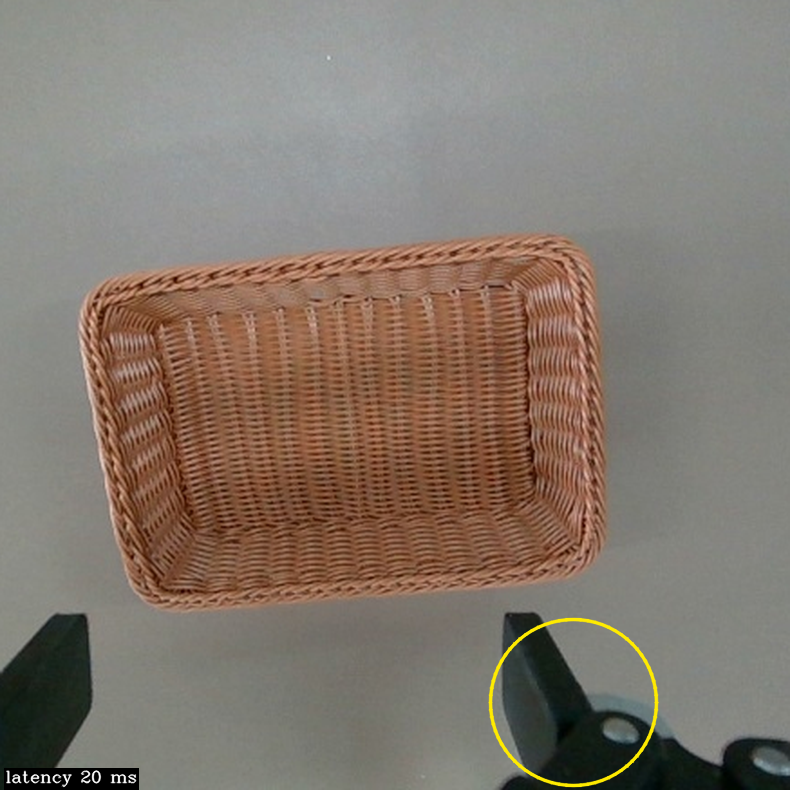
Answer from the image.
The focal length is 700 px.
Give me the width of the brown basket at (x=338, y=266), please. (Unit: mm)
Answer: 238 mm
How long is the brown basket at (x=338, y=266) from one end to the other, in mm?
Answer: 341 mm
